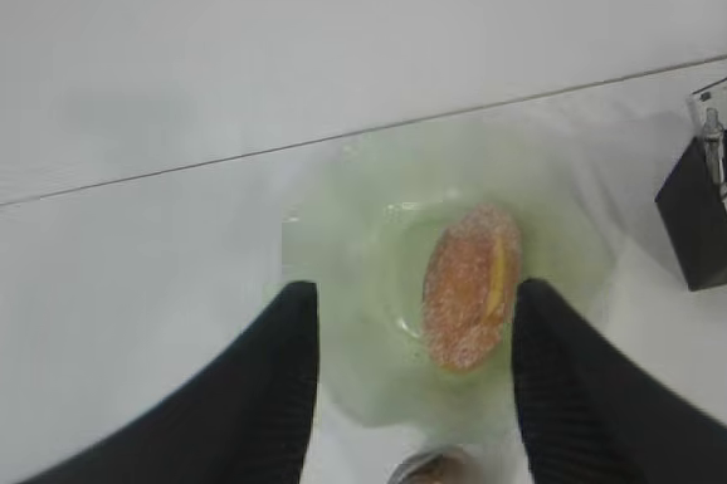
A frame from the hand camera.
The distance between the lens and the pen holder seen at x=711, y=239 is 14.5 inches.
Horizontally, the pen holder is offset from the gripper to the right.
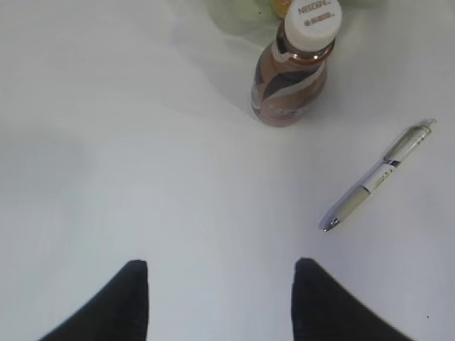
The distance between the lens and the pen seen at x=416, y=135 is 14.9 inches.
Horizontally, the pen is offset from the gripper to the right.
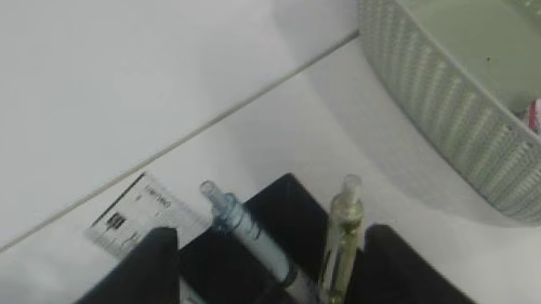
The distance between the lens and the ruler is 7.2 inches.
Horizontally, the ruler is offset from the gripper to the left.
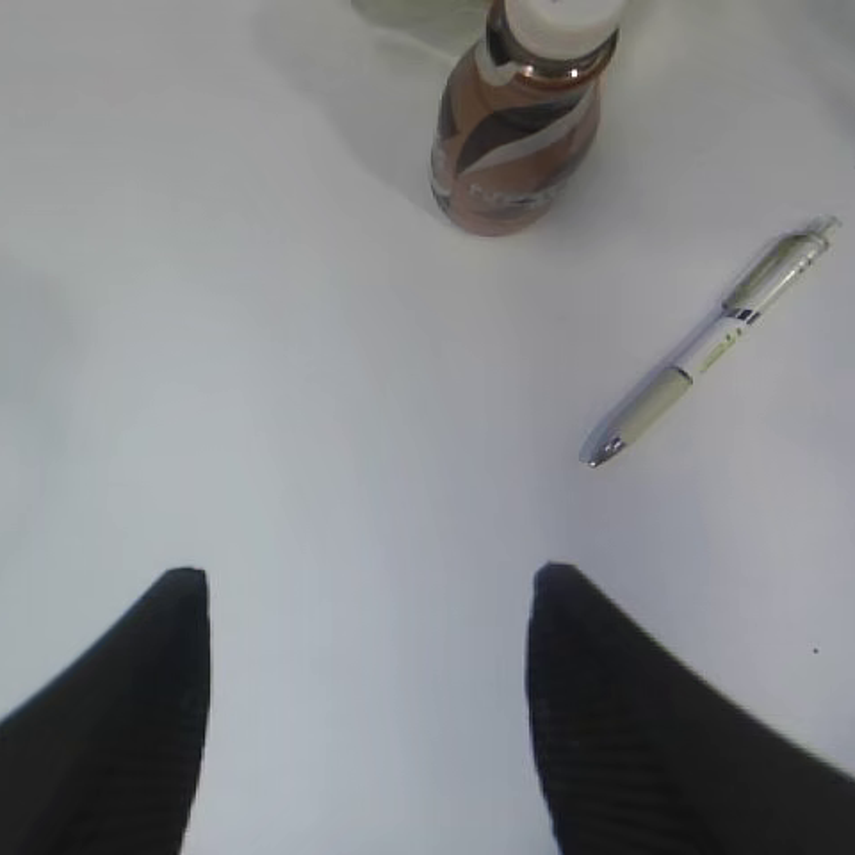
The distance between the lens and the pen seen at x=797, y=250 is 14.8 inches.
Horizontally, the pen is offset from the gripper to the right.
